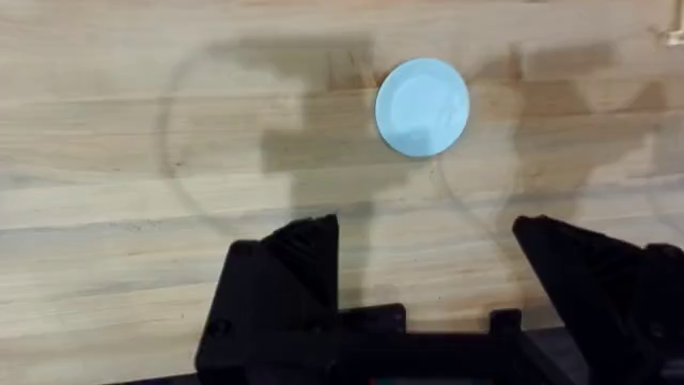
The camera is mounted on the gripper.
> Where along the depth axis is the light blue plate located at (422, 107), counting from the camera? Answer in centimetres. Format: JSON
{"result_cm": 46.1}
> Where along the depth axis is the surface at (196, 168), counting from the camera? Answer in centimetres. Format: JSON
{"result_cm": 45.0}
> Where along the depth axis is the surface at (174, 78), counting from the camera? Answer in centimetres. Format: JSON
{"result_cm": 42.3}
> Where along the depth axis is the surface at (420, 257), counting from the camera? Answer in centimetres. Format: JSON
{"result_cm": 51.9}
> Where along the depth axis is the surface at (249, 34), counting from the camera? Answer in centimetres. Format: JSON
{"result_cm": 42.2}
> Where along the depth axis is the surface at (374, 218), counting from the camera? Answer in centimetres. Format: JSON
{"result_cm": 49.6}
